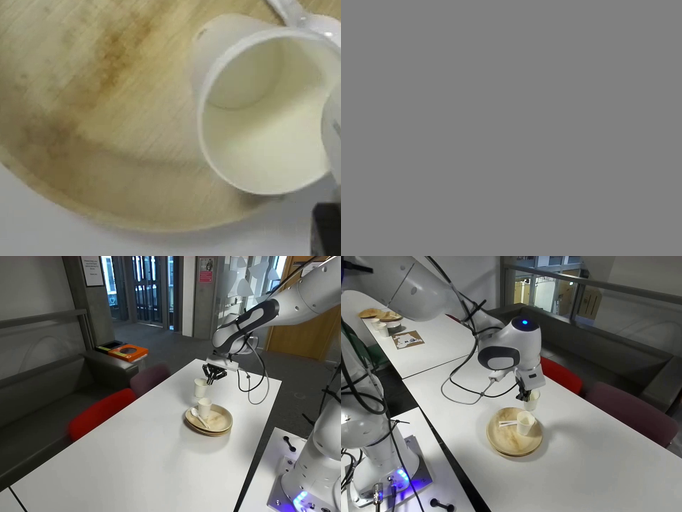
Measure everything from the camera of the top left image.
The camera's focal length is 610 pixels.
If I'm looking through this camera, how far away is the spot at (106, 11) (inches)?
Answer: 13.4
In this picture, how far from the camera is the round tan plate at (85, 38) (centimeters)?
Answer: 34.3
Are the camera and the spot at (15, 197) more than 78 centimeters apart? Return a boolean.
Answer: False
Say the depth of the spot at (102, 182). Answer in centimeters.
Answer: 36.3
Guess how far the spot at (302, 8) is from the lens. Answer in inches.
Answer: 13.8
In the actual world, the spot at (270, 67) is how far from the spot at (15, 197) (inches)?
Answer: 7.1
